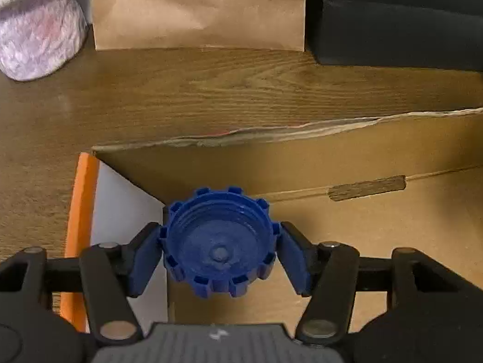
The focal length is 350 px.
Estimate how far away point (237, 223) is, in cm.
15.0
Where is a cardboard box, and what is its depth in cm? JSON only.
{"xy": [379, 186], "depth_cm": 21.4}
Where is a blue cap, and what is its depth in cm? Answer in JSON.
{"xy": [218, 237], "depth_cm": 14.6}
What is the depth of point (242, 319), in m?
0.17
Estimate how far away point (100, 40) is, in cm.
32.5
